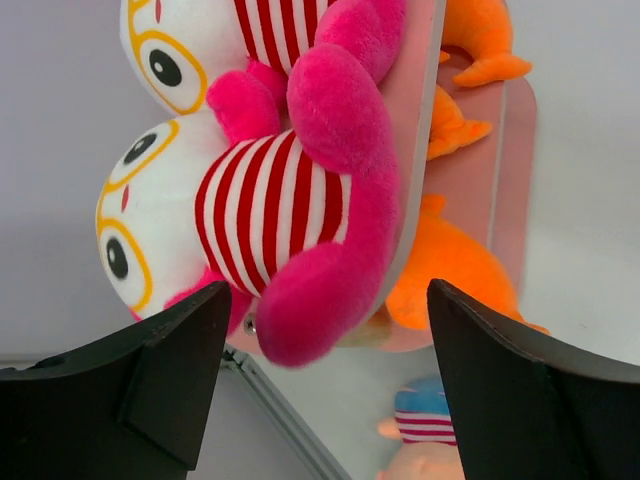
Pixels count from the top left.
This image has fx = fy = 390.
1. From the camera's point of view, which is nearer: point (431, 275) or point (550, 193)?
The closer one is point (431, 275).
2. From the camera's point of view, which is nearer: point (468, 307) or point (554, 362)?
The closer one is point (554, 362).
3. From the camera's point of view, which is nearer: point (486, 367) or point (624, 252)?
The closer one is point (486, 367).
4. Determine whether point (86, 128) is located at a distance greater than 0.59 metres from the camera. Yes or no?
no
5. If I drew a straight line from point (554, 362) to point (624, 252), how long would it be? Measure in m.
The distance is about 0.457 metres.
